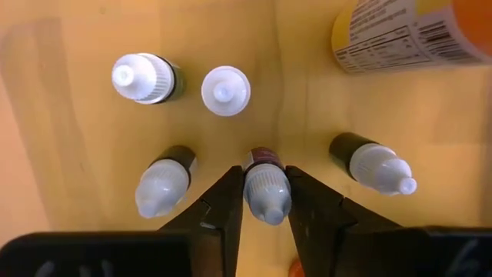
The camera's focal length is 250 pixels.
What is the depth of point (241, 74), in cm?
8.3
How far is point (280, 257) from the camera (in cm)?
14.2
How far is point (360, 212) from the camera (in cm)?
6.8
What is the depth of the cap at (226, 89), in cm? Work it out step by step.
Actual size ≈ 1.6 cm
Edge pixels: (226, 66), (226, 115)
Apparent size = 115 − 66 = 49 px
Depth = focal length × actual size / apparent size = 250 × 1.6 / 49 = 8.2 cm
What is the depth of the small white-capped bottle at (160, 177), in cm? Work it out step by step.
Actual size ≈ 1.7 cm
Edge pixels: (148, 167), (182, 197)
Apparent size = √((182 − 148)² + (197 − 167)²) = 45 px
Depth = focal length × actual size / apparent size = 250 × 1.7 / 45 = 9.4 cm
